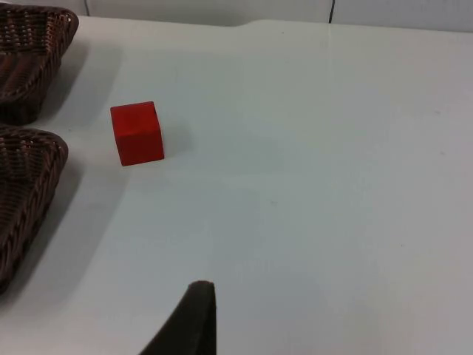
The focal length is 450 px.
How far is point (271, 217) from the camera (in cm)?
47.2
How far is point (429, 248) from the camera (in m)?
0.451
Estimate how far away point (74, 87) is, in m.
0.607
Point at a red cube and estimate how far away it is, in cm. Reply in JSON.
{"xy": [137, 131], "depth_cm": 48.7}
